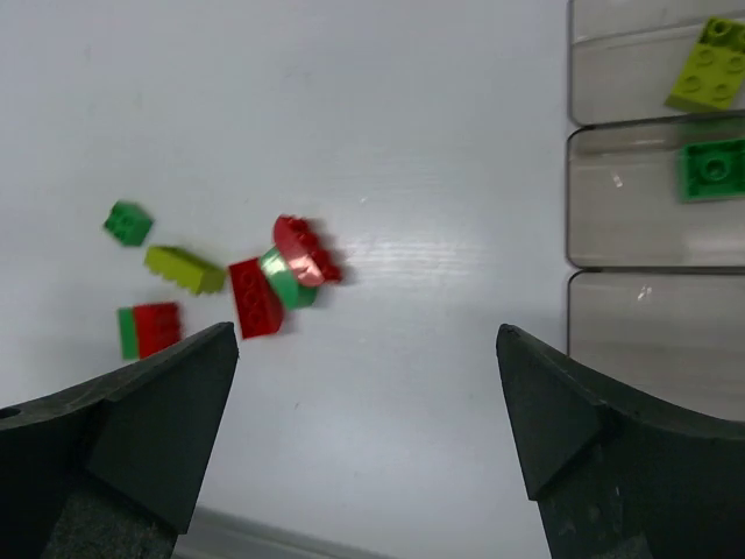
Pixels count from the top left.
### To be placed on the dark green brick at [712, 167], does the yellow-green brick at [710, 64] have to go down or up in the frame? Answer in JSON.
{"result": "down"}

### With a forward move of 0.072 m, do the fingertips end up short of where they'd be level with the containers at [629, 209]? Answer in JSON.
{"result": true}

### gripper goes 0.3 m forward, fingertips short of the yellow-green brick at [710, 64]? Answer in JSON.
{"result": false}

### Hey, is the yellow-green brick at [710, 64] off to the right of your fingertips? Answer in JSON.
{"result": true}

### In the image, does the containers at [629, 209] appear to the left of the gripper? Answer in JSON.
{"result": false}

